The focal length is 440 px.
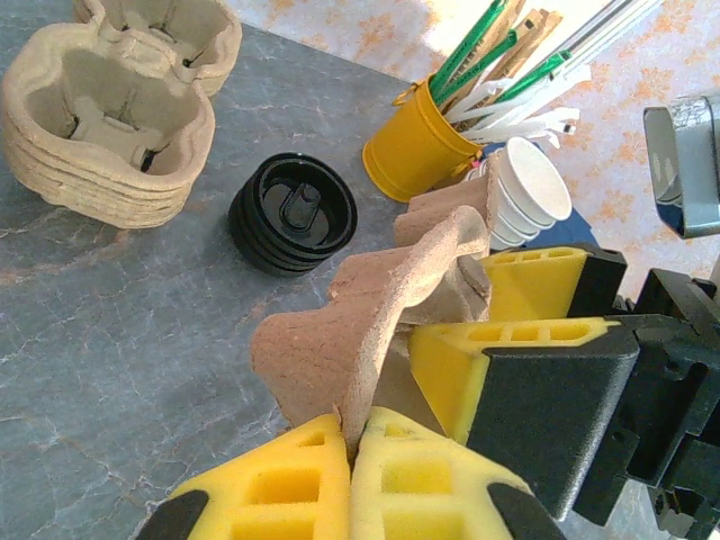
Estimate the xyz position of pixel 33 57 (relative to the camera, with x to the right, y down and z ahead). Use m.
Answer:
(-0.174, -0.116, 0.238)

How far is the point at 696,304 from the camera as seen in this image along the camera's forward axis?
14.2 centimetres

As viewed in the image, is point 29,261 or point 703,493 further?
point 29,261

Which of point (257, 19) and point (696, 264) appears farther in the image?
point (696, 264)

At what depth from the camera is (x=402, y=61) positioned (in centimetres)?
67.2

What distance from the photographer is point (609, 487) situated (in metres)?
0.127

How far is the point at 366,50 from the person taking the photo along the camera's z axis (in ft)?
2.069

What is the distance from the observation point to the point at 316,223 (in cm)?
36.6

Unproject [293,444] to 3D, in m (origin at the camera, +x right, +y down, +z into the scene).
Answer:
(-0.011, 0.030, 0.075)

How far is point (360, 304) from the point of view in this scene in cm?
10.8

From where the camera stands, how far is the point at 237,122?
431 millimetres

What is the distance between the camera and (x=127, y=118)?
0.304 meters

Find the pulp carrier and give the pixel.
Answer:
[338, 338]

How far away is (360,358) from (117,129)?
0.952 ft

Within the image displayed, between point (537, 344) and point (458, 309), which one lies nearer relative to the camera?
point (537, 344)

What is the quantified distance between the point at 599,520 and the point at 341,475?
109 mm

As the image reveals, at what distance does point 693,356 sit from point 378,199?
0.417m

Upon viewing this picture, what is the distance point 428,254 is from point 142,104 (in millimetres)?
274
